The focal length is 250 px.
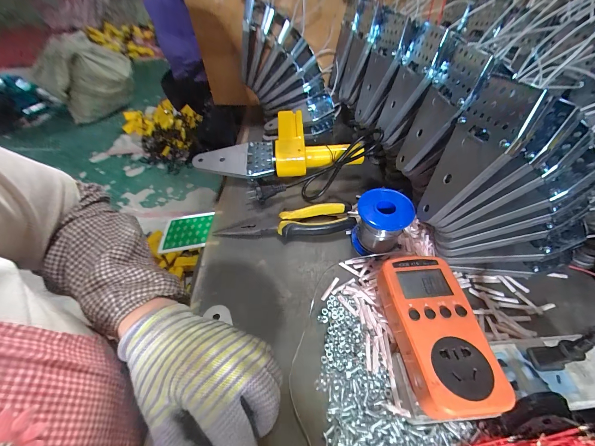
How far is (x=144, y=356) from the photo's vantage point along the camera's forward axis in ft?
0.617

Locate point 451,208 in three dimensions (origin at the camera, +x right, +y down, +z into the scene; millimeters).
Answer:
(148, -14, 242)

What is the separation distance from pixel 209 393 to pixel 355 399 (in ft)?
0.431

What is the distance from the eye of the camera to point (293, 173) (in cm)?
41.2

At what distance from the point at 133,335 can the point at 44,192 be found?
0.166 metres

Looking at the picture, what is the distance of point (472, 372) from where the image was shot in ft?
0.596

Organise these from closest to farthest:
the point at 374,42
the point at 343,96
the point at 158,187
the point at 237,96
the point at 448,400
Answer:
the point at 448,400 → the point at 374,42 → the point at 343,96 → the point at 237,96 → the point at 158,187

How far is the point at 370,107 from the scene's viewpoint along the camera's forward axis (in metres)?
0.374

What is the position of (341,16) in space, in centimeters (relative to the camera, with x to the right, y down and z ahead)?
(7.2, -33.7, 41.0)

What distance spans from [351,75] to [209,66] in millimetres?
355

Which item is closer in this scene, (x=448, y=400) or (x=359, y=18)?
(x=448, y=400)

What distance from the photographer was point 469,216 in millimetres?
248

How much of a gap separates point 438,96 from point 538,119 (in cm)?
10.7

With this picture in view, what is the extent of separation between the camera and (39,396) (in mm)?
150

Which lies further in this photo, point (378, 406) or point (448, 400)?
point (378, 406)

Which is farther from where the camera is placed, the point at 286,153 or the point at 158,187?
the point at 158,187

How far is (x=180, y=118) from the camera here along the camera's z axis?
2.111 metres

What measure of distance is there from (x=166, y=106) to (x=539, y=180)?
2.627m

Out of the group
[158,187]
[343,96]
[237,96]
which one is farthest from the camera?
[158,187]

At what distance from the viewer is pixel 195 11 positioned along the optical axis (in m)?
0.498

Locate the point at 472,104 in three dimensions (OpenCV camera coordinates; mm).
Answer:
(156, -105, 224)

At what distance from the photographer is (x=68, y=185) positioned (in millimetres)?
273

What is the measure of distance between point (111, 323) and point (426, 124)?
1.199 ft
